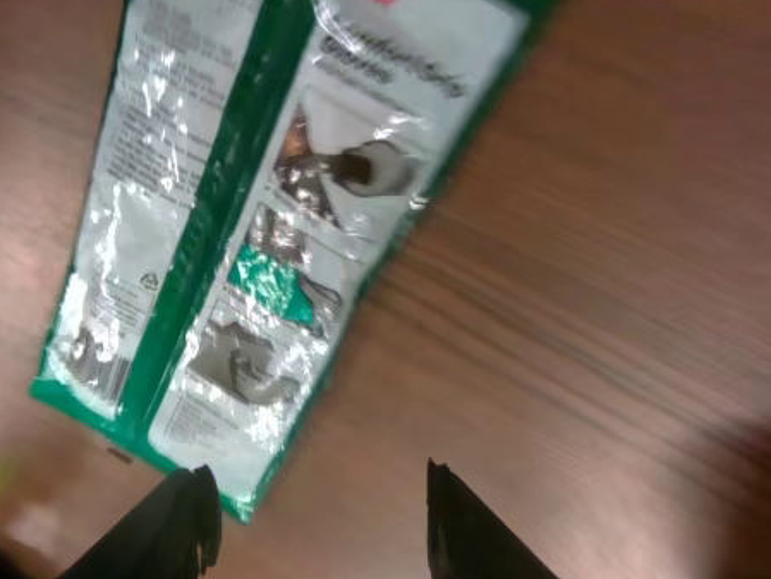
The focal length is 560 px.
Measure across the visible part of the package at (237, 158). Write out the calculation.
Real size ≈ 13.4 cm
Opposite edges: (111, 83), (392, 250)
Size in the image = √((392 - 111)² + (250 - 83)²) = 327 px
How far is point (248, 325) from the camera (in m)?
0.240
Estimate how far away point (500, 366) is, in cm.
22.4
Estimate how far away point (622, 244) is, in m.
0.193
